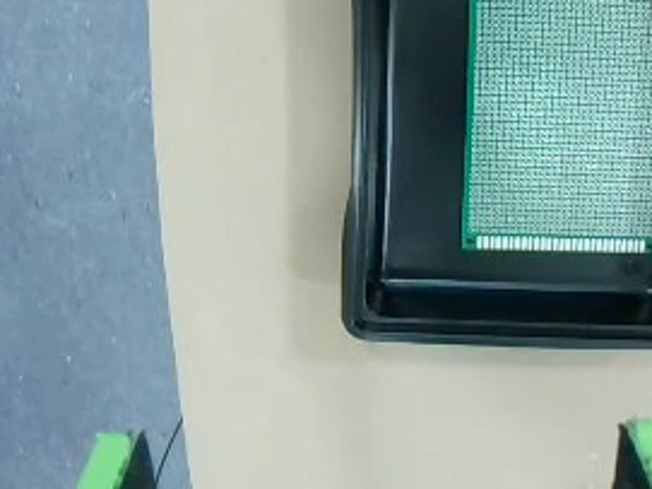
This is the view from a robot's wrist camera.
### Could you work out the distance between pixel (232,478) and pixel (85,297)? Use millimeters.
1080 millimetres.

### Is pixel (446,59) more distant from the camera than 200 millimetres? (Y/N)
Y.

### Straight-line distance, pixel (530,287) to pixel (263,10)? Use millimeters.
146 millimetres.

### I need the actual distance from pixel (645,295) to pixel (446,59), not the on-screen one. Use millimeters.
121 millimetres.

### What is the depth value of pixel (232,478)? Use millimeters.
376 millimetres.

### From this vantage point, how far off is pixel (530,287)? Use millimeters.
334 millimetres.

### Quick sanity check: pixel (85,297) more than 700 millimetres out from the camera? (Y/N)
Y.

### Report the depth value at pixel (477,95). Use millimeters.
312 millimetres.

